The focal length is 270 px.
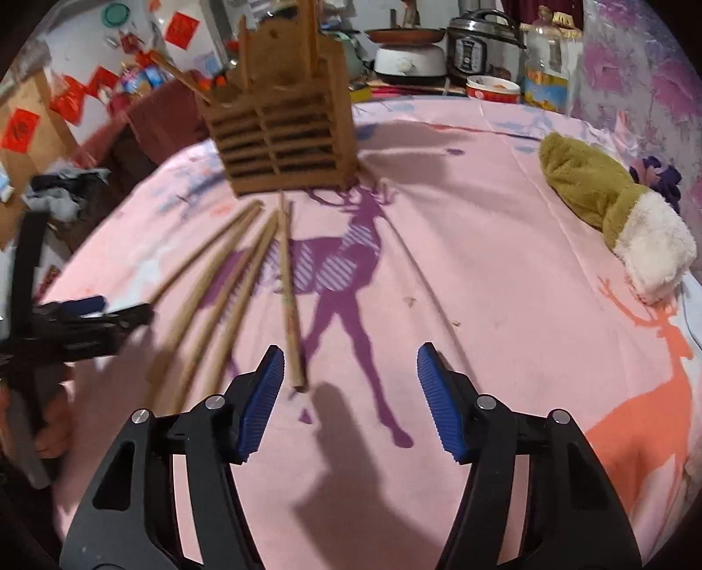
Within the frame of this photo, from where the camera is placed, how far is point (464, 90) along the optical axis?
0.603 meters

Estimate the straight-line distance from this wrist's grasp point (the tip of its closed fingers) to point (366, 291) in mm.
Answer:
49

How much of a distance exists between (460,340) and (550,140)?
0.209 m

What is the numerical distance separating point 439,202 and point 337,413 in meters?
0.182

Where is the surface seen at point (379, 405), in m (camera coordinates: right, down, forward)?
(0.013, 0.061, 0.121)

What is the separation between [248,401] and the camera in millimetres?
74

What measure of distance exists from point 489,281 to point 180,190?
437 mm

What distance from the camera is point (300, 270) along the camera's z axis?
18.9 cm

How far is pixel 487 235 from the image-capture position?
0.183m

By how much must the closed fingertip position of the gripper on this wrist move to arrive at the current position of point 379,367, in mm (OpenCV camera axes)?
(13, 9, 5)

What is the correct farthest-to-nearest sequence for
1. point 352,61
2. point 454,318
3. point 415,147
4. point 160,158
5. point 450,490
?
point 160,158
point 352,61
point 415,147
point 454,318
point 450,490

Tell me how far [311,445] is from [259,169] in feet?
0.862

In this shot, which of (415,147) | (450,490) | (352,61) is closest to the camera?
(450,490)

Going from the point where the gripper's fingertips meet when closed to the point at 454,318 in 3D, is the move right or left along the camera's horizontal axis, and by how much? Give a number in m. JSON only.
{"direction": "right", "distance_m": 0.057}

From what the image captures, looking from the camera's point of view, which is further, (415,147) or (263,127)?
(415,147)

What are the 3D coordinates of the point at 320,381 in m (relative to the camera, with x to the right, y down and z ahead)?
(-0.017, 0.053, 0.135)

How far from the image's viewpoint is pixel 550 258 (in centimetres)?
15.9

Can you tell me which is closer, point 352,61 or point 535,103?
point 535,103

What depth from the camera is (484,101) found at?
15.28 inches

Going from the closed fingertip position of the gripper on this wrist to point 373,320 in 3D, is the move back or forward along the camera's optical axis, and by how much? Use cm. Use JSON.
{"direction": "forward", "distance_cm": 2.4}

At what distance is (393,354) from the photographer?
0.451 ft

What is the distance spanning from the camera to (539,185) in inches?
8.71

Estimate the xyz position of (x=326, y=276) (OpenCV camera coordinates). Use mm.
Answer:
(-17, -3, 181)

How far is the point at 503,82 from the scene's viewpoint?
1.349 ft

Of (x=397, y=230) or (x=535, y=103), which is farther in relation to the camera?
(x=535, y=103)

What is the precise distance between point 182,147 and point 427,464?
2.121m
